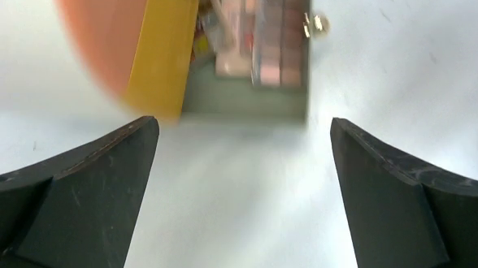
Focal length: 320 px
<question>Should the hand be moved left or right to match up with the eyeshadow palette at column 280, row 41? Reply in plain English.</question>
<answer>Compared with the jaws, the eyeshadow palette at column 280, row 41 is off to the right.</answer>
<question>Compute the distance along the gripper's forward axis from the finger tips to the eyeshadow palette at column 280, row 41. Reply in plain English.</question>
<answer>Depth-wise, along the approach, the eyeshadow palette at column 280, row 41 lies in front of the fingers by 15.4 cm.</answer>
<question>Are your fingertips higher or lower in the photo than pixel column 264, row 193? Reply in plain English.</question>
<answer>The fingertips are higher in the photo.</answer>
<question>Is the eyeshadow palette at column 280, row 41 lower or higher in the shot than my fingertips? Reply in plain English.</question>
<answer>In the shot, the eyeshadow palette at column 280, row 41 appears higher than the fingertips.</answer>
